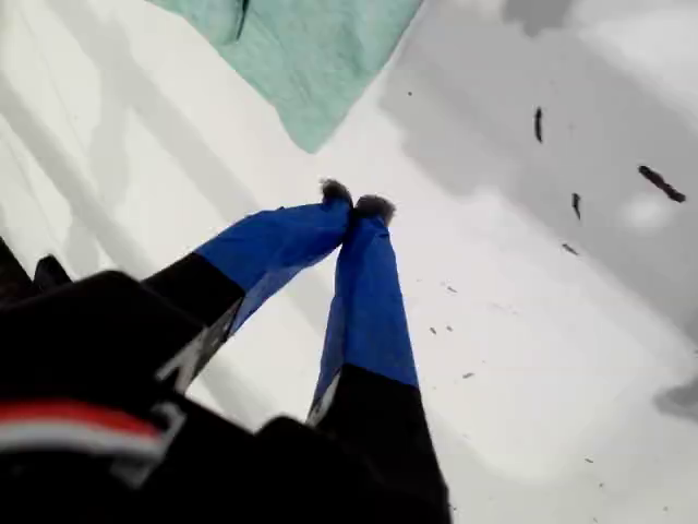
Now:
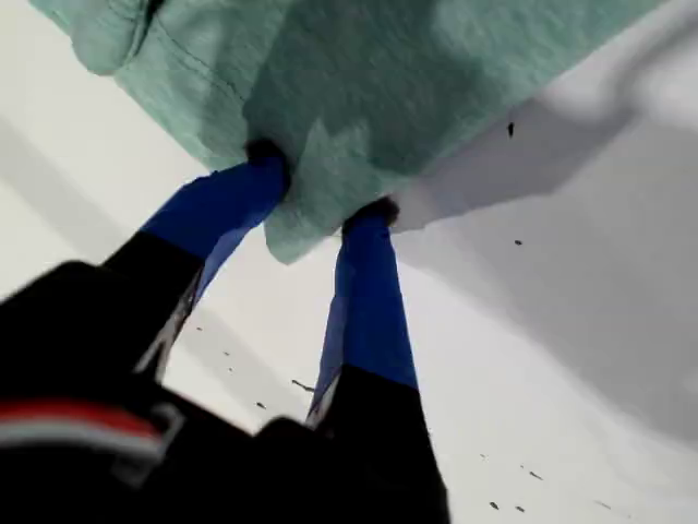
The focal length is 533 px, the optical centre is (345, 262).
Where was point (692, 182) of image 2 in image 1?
out of view
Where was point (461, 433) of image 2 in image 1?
[432, 273]
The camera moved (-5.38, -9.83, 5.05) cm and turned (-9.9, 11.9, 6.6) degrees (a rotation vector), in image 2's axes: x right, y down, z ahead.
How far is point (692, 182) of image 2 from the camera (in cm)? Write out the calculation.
Same point in image 1: out of view, so can't triangulate
Depth ≈ 10.5 cm
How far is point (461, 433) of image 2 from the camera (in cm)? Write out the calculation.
Same point in image 1: (432, 273)
Lens distortion: small
Corrected for the turn = (432, 273) rotated by (9.9, -11.9, -6.6) degrees = (316, 177)
Shift in y = 177 - 433 = -256 px
Pixels from centre = 177 - 262 = -85 px
Depth = (focal length × move down - pixels from centre × move ahead) / shift = (533 × (-9.83) - (-85) × 5.05) / (-256) = (-5239.39 - (-429.25)) / (-256) = -4810.14 / (-256) = 18.8 cm
